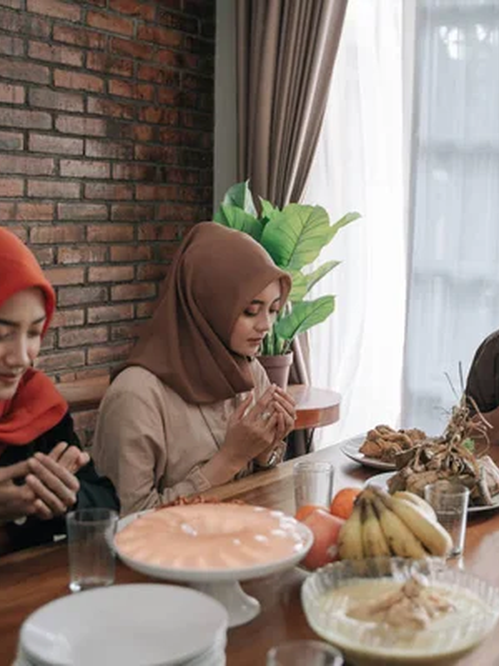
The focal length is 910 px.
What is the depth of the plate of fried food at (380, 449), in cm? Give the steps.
Edges: (356, 462), (418, 429)
Physical span ~ 17.4 cm
Span in pixels = sqrt((418 - 356)**2 + (462 - 429)**2) = 70 px
Depth = focal length * physical span / span in pixels = 910 * 17.4 / 70 = 226.2 cm
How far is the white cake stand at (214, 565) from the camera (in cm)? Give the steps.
Edges: (114, 545), (312, 545)
Physical span ~ 28.7 cm
Span in pixels = 312 - 114 = 198 px
Depth = focal length * physical span / span in pixels = 910 * 28.7 / 198 = 131.9 cm
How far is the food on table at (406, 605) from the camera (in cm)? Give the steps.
Edges: (347, 617), (427, 581)
Physical span ~ 10.9 cm
Span in pixels = sqrt((427 - 347)**2 + (617 - 581)**2) = 88 px
Depth = focal length * physical span / span in pixels = 910 * 10.9 / 88 = 112.7 cm
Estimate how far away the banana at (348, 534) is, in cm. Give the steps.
Edges: (356, 500), (356, 559)
Physical span ~ 8.7 cm
Span in pixels = 559 - 500 = 59 px
Depth = focal length * physical span / span in pixels = 910 * 8.7 / 59 = 134.2 cm
